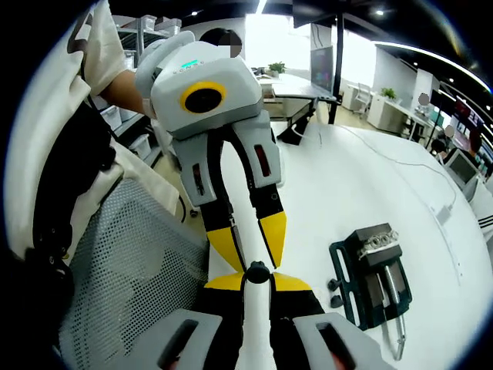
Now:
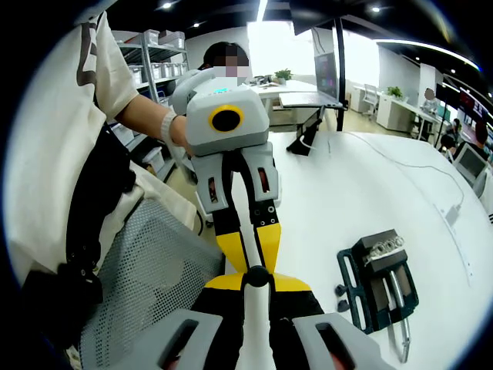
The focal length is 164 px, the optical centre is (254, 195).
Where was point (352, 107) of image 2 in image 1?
[344, 104]
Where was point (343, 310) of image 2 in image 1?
[336, 306]
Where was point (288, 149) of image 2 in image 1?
[278, 137]
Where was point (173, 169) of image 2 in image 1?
[159, 157]
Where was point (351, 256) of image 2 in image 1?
[344, 249]
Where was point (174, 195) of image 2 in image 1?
[156, 177]
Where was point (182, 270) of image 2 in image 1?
[162, 260]
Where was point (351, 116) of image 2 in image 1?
[342, 113]
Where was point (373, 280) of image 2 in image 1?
[368, 275]
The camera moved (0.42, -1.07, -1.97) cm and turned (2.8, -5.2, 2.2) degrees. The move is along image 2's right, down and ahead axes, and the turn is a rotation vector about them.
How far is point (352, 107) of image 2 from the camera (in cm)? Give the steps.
Match in image 1: (344, 104)
Lens distortion: too large to triangulate
Depth by eye ≈ 355.2 cm
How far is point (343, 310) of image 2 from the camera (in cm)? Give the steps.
Match in image 1: (336, 306)
Lens distortion: too large to triangulate
Depth by eye ≈ 16.1 cm
